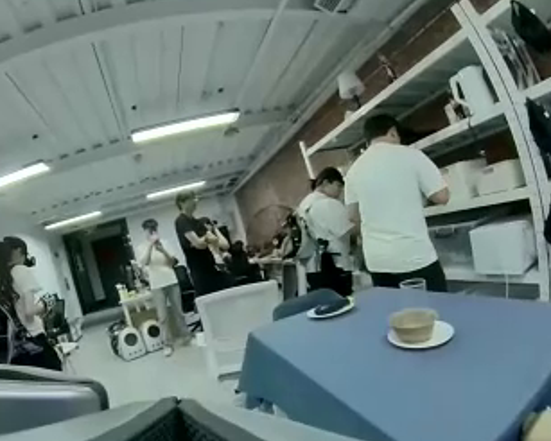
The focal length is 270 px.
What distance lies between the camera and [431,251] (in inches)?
56.66

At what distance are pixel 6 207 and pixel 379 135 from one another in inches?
196.99

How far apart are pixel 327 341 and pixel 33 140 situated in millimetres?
3244

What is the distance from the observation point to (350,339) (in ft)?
2.276

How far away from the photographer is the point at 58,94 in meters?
1.796

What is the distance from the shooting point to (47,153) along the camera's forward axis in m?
2.460

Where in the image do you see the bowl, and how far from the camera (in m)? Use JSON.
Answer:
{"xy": [415, 328], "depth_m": 0.566}

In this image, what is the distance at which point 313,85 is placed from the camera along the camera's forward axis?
3.582 m

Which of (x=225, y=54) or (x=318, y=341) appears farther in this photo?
(x=225, y=54)

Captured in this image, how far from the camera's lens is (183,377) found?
207.2 cm

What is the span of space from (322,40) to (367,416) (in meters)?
3.158

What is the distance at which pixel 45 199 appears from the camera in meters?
3.489

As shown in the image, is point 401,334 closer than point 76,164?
Yes

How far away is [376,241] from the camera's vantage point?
154.2cm

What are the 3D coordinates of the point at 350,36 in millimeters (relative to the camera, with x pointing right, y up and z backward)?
(879, 1891, -2739)

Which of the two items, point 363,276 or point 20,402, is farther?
point 363,276

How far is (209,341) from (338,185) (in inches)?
60.52

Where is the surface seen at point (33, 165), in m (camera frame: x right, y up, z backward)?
(-2.256, 0.647, -1.934)
